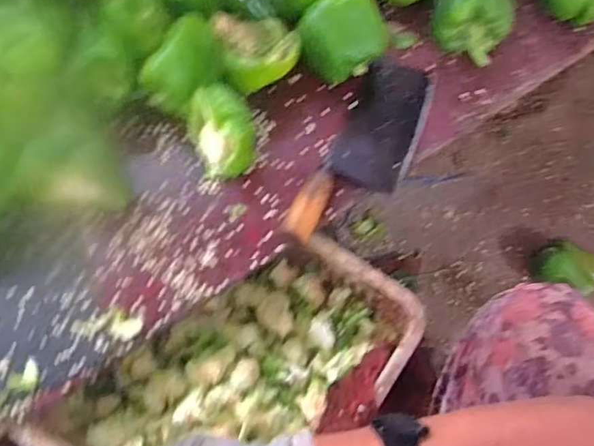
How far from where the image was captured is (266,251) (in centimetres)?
57.9

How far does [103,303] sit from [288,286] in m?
0.219

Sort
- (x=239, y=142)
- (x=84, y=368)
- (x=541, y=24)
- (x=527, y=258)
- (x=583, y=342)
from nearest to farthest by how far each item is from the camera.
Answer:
1. (x=583, y=342)
2. (x=84, y=368)
3. (x=239, y=142)
4. (x=541, y=24)
5. (x=527, y=258)

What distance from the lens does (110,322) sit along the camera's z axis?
55.4cm

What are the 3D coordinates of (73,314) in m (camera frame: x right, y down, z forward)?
(-0.238, 0.099, 0.561)

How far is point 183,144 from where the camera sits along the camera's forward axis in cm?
64.2

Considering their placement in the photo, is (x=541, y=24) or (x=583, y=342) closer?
(x=583, y=342)

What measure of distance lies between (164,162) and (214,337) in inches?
8.57

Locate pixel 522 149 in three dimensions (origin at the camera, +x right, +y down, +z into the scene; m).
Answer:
(0.417, -0.134, 0.970)

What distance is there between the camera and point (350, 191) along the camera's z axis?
597mm

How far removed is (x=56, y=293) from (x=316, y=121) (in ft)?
1.167

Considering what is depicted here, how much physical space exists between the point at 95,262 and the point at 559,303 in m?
0.464

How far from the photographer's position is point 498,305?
16.55 inches

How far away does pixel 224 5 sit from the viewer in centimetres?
68.0

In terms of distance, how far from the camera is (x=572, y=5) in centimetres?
66.0

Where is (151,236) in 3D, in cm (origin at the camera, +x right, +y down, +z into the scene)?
(-16.3, 1.8, 59.8)

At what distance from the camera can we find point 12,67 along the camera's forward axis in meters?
0.571

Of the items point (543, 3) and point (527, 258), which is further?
point (527, 258)

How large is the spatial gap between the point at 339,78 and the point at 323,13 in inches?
2.94

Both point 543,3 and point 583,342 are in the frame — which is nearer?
point 583,342

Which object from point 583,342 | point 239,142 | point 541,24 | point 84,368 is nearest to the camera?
point 583,342

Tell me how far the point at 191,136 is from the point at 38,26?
0.609 ft

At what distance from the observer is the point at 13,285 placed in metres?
0.585
